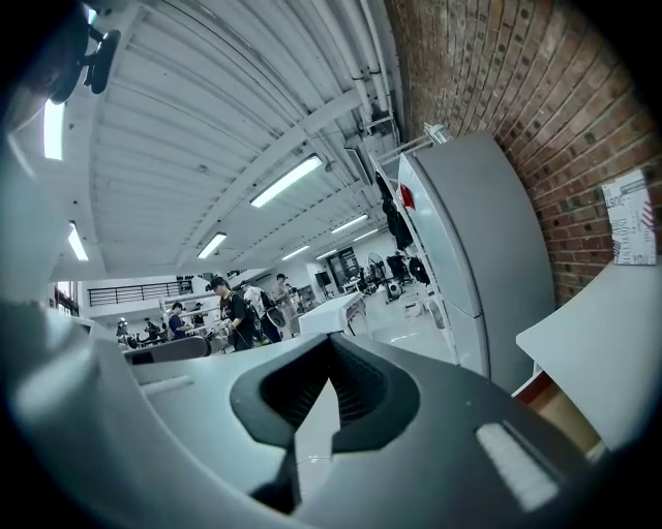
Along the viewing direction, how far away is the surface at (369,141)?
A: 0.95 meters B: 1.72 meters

B

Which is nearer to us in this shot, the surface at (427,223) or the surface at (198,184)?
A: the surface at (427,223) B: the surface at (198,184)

A

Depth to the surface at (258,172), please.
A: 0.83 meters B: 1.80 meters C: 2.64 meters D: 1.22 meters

B

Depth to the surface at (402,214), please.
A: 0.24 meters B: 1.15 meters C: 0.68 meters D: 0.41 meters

B

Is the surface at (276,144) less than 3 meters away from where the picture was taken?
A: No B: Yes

B

